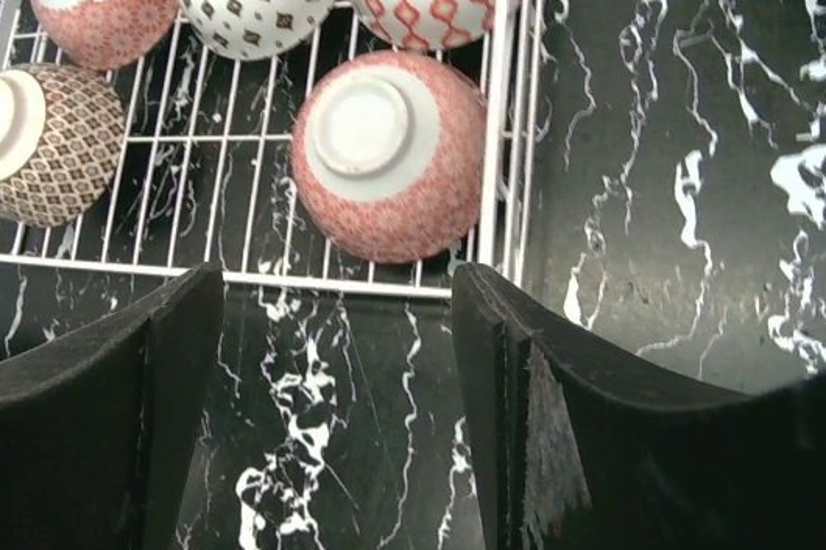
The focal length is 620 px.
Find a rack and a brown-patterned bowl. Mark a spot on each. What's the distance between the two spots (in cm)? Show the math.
Rack: pixel (201, 190), depth: about 43.5 cm
Brown-patterned bowl: pixel (35, 130), depth: about 36.9 cm
Difference across the image: about 9.1 cm
Depth difference = 43.5 - 36.9 = 6.6 cm
Straight-line distance = sqrt(difference across the image^2 + depth difference^2) = sqrt(9.1^2 + 6.6^2) = 11.2 cm
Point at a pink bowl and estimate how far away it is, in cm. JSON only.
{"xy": [105, 3], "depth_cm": 38.6}
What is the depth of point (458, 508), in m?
0.34
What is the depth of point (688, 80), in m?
0.34
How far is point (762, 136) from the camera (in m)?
0.32
